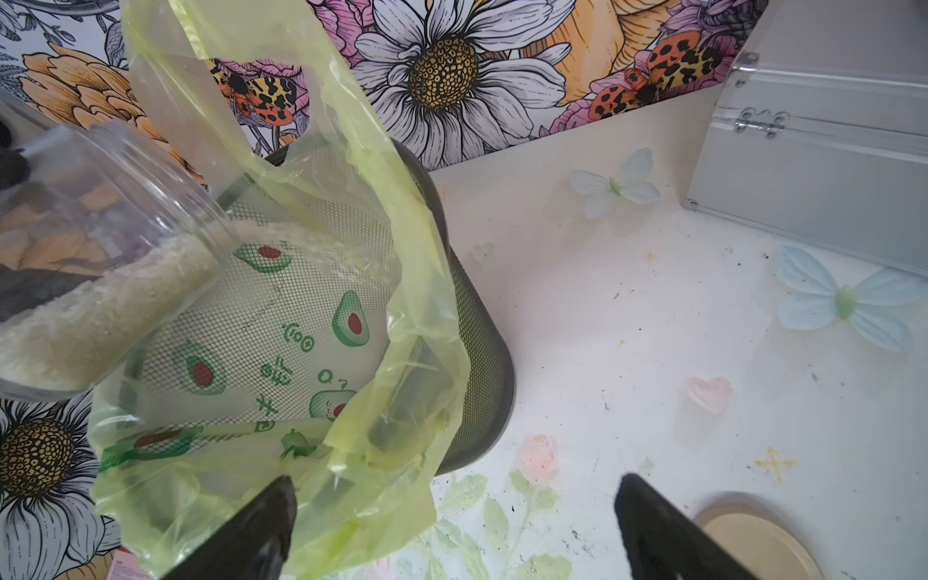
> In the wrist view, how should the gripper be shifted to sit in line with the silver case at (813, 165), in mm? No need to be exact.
Right by 293 mm / up by 64 mm.
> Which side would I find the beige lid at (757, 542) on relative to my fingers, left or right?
Right.
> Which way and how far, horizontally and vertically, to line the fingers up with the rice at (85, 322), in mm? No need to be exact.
Left by 173 mm / up by 14 mm.
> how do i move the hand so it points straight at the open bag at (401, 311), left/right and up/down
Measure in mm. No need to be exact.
Left by 25 mm / up by 21 mm.
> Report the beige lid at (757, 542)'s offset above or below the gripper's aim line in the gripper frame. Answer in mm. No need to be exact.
Down by 191 mm.
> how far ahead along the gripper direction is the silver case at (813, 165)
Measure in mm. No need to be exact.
227 mm.
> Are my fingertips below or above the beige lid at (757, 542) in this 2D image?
Above.
